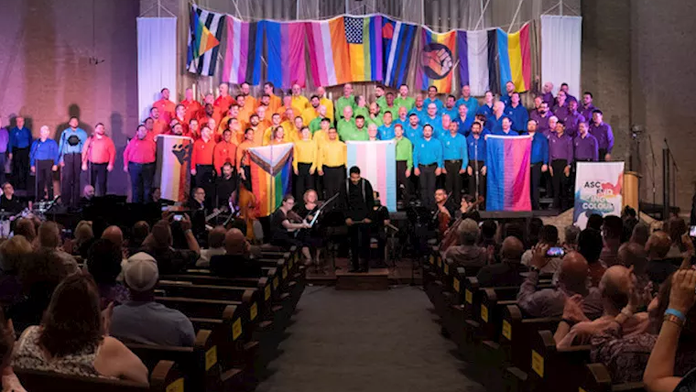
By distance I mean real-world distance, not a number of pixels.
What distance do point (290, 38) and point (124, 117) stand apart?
3.57 m

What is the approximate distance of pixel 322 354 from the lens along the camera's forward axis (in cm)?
733

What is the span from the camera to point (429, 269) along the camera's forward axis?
961 cm

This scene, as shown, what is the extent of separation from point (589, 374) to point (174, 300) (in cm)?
286

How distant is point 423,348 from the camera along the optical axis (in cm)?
759

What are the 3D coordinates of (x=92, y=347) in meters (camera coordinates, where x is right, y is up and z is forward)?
(-0.93, -0.55, 3.54)

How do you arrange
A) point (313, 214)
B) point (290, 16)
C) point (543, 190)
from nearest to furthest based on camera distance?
1. point (313, 214)
2. point (543, 190)
3. point (290, 16)

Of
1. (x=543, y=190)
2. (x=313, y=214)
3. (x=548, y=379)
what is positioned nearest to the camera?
(x=548, y=379)

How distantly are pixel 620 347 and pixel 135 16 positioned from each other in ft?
52.5

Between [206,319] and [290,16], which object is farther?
[290,16]

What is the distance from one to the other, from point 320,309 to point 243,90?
24.7ft

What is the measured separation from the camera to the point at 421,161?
15060 mm

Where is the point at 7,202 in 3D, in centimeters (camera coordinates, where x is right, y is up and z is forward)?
(-511, -10, 1464)

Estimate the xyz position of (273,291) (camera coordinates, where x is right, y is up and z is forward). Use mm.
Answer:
(-568, -729, 7406)

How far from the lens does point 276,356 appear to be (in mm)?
7267

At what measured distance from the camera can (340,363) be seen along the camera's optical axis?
7008 mm

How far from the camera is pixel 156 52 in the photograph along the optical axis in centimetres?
1670

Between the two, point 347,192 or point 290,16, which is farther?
point 290,16

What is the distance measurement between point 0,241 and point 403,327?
3474mm

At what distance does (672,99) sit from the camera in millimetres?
17892

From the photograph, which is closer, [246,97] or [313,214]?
[313,214]

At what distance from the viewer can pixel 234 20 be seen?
17.2 m

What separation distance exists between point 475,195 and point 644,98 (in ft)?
18.9
